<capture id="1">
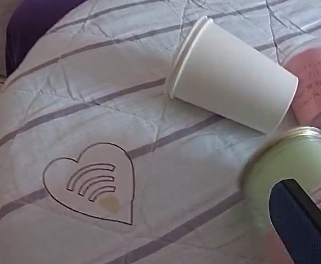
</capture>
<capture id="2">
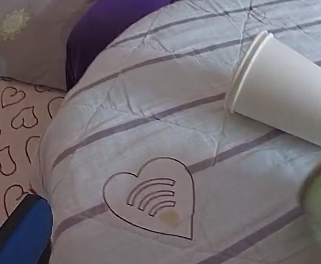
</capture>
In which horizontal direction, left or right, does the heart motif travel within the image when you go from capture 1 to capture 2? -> right
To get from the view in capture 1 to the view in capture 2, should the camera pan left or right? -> left
